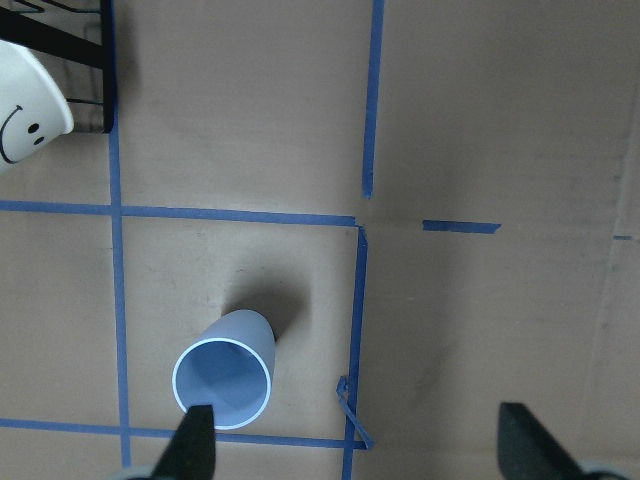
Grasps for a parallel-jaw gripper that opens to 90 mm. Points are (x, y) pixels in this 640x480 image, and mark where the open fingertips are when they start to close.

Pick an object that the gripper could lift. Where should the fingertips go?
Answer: [[178, 347], [277, 391]]

